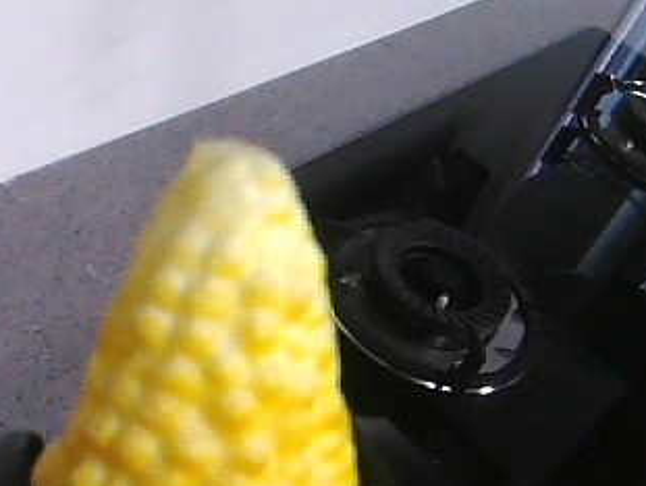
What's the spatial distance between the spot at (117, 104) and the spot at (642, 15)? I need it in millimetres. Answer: 772 millimeters
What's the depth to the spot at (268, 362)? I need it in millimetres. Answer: 96 millimeters
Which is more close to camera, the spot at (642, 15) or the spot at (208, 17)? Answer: the spot at (208, 17)
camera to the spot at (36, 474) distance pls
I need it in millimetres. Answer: 105 millimeters
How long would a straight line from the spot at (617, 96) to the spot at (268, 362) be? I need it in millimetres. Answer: 1045 millimeters
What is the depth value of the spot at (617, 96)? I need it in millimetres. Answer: 1085 millimeters
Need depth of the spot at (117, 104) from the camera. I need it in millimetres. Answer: 813 millimeters
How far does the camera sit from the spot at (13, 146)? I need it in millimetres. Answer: 743 millimeters
